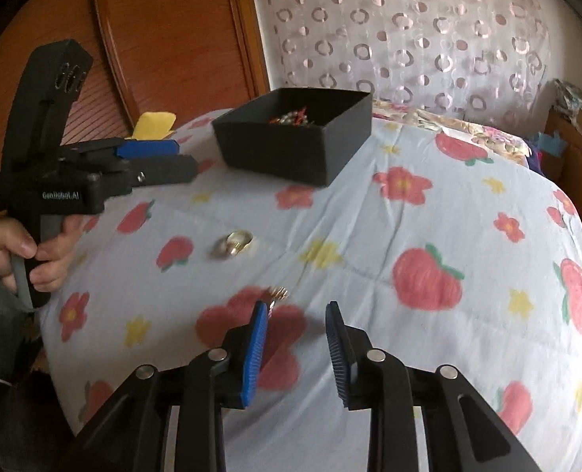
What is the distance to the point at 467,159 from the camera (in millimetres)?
220

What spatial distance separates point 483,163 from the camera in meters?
0.212

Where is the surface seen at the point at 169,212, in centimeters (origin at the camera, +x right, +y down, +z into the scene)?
(-12.1, -2.5, 22.1)

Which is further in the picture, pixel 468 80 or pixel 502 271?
pixel 468 80

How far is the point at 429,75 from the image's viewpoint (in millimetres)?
1316

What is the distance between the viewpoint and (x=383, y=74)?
150.8 cm

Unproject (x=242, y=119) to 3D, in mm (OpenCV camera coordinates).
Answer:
(-55, -133, 252)

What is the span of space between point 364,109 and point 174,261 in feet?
0.740

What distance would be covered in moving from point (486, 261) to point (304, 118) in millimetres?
258

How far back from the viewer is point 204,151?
0.307 m

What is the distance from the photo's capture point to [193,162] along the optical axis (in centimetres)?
14.1

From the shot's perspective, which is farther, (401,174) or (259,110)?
(259,110)

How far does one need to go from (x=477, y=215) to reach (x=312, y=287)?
0.504 ft

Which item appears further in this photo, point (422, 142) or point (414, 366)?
point (422, 142)

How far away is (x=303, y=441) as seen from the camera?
0.084 meters

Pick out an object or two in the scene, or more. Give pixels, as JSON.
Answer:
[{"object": "wooden headboard panel", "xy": [159, 54]}]

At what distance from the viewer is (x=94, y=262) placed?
7.52 inches

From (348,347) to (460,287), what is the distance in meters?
0.096
